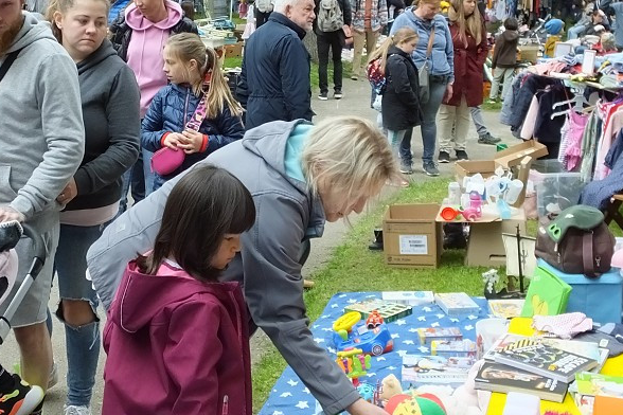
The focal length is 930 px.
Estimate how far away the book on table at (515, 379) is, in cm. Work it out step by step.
Opposite edges: (475, 375), (568, 389)
Real size ≈ 37.0 cm
Apparent size = √((568 - 475)² + (389 - 375)²) = 94 px
Distance from the camera = focal length × real size / apparent size = 930 × 37.0 / 94 = 366.1 cm
